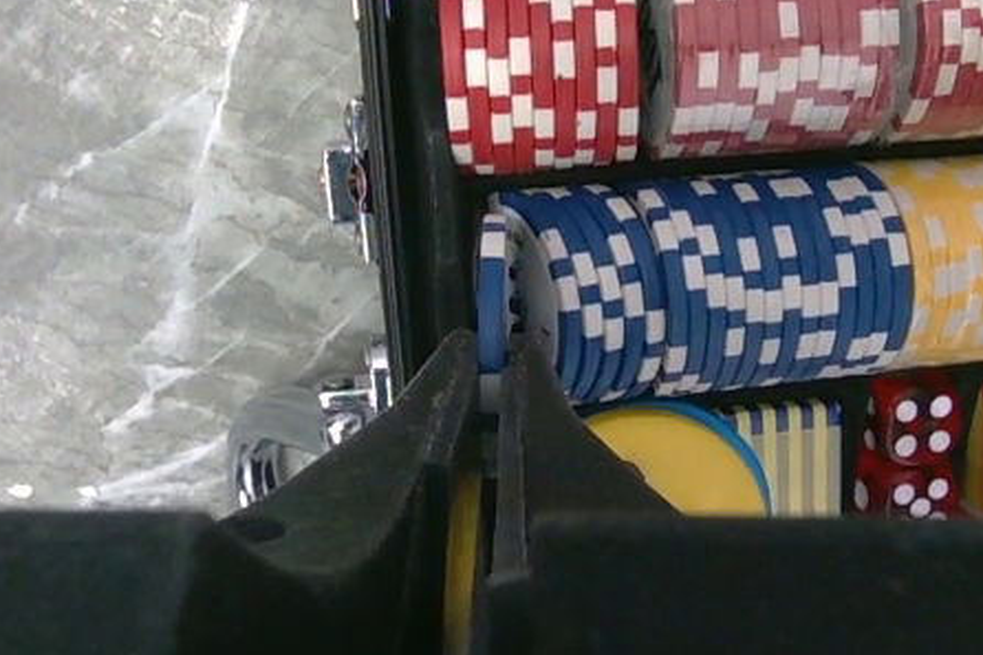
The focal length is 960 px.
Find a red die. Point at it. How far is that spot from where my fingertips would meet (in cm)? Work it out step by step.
Where the fingertips would meet: pixel (491, 354), depth: about 14.9 cm
Red die: pixel (917, 420), depth: about 19.1 cm
Ahead = object depth - fingertip depth = 19.1 - 14.9 = 4.2 cm
Right of the fingertips: about 8.4 cm
Down from the fingertips: about 1.9 cm
Total distance = sqrt(ahead^2 + right^2 + down^2) = sqrt(4.2^2 + 8.4^2 + 1.9^2) = 9.6 cm
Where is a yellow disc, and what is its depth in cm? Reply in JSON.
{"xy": [684, 448], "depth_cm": 17.3}
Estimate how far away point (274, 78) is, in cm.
18.9
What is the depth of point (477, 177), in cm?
16.2
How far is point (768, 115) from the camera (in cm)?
15.7
